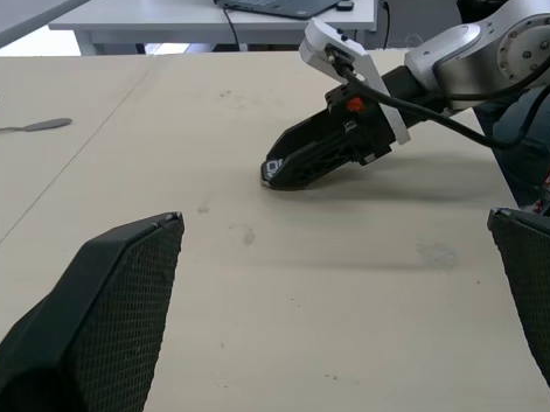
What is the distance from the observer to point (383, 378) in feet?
0.804

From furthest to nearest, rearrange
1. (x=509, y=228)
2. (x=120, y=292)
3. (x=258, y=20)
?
(x=258, y=20), (x=509, y=228), (x=120, y=292)

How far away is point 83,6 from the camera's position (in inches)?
42.52

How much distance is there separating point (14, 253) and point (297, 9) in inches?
28.35

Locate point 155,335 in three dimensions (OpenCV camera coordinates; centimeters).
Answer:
(-2.2, 2.4, 8.9)

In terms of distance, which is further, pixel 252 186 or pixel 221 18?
pixel 221 18

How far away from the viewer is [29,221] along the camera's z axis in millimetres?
382

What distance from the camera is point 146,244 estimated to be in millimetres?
85

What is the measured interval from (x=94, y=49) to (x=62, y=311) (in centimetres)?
108.2

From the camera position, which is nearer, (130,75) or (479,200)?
(479,200)

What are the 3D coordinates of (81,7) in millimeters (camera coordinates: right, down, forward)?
(-451, -462, 1069)

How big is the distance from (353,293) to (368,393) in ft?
0.220

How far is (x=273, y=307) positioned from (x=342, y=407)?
75mm

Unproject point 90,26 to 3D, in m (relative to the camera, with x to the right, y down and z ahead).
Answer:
(-0.393, -0.384, 0.982)

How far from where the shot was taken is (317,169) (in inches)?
14.57

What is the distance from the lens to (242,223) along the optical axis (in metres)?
0.354

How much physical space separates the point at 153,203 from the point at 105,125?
6.45 inches

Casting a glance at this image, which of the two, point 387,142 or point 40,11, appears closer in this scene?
point 387,142

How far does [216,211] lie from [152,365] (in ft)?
0.928

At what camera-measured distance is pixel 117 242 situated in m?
0.080

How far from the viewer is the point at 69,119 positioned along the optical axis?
51.5 cm

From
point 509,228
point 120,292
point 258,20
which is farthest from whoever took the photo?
point 258,20

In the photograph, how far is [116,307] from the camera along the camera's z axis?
0.235ft
